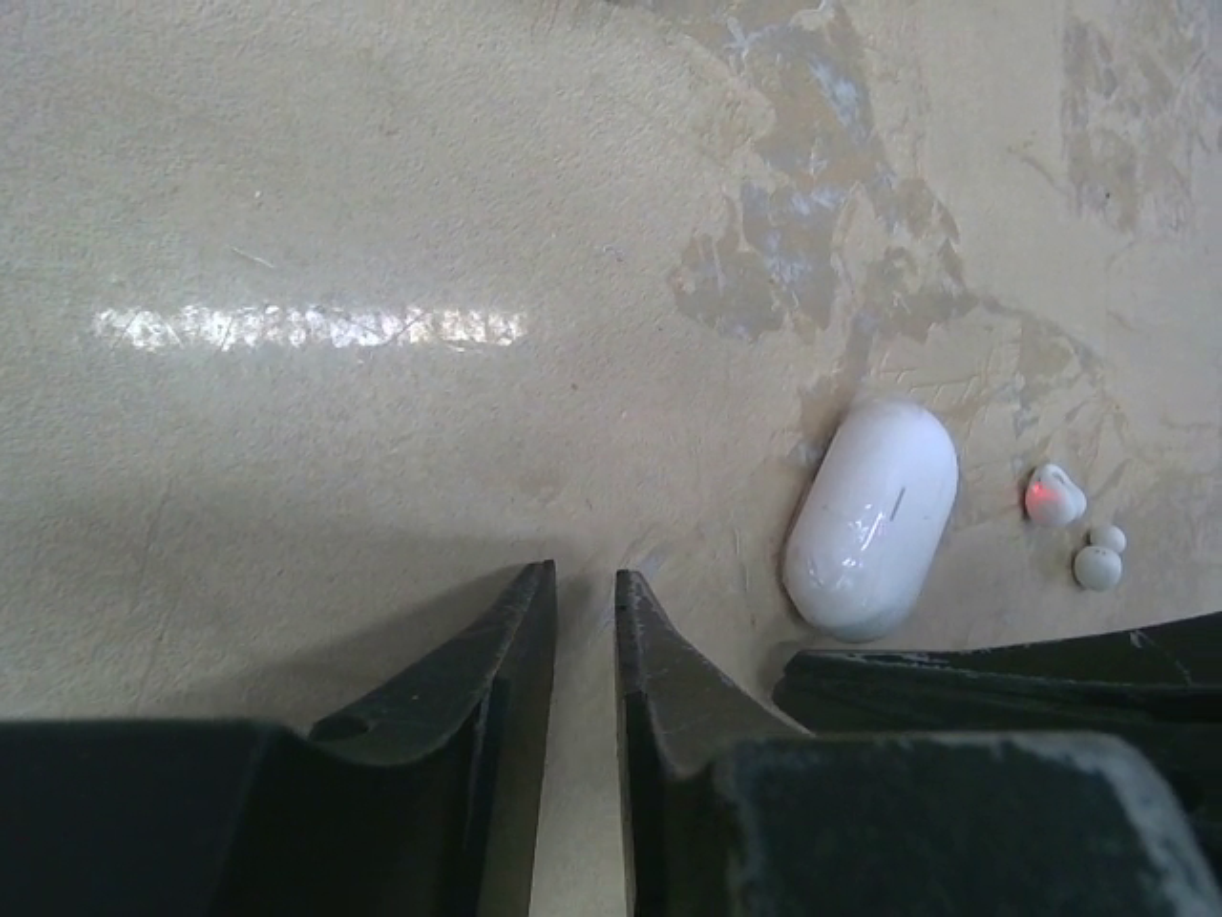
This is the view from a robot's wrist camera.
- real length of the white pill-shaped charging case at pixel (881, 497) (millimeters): 63
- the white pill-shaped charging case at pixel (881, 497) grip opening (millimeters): 37
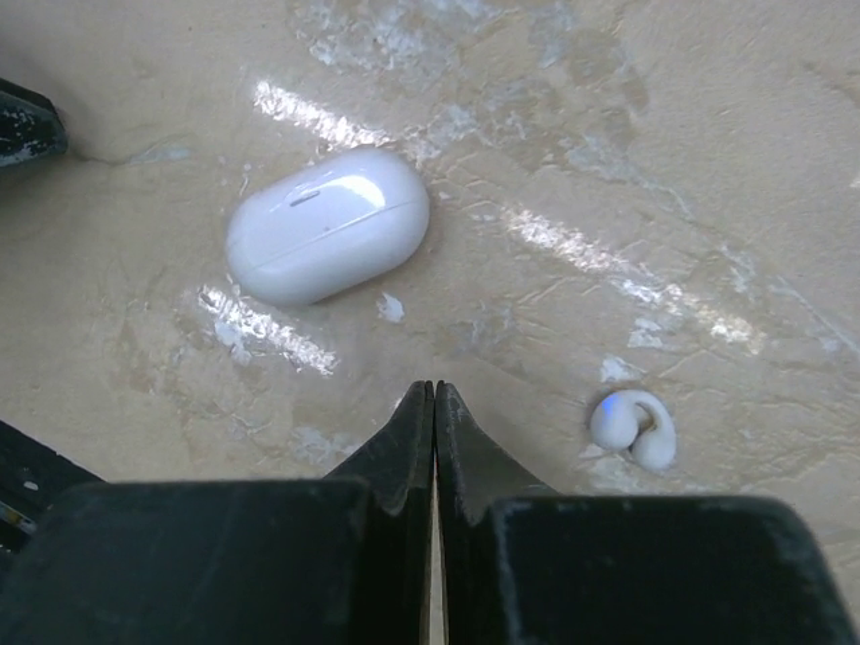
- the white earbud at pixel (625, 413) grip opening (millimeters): 26
